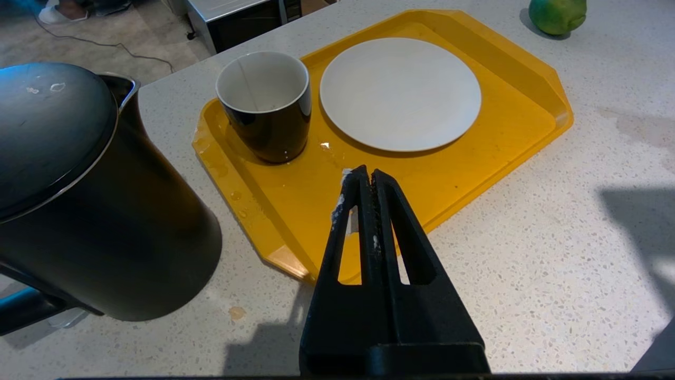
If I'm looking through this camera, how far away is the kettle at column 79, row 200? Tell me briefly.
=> Estimated at 7.4 in.
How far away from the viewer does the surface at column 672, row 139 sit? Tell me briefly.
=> 16.5 in from the camera.
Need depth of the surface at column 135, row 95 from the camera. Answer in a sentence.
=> The camera is 8.8 in from the surface at column 135, row 95.
